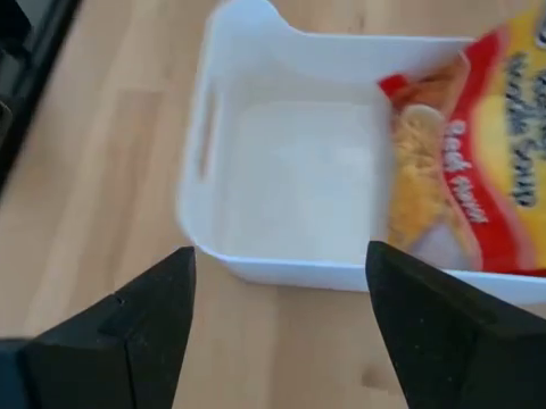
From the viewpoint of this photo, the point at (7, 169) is 23.3 centimeters away.
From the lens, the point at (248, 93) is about 24.5 centimeters away.
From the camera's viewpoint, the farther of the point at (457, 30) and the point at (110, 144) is the point at (457, 30).
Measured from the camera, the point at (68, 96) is 25.8 centimeters away.
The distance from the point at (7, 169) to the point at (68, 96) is 6.8 centimeters.
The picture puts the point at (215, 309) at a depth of 20.1 centimeters.
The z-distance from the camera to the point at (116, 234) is 21.7 centimeters.
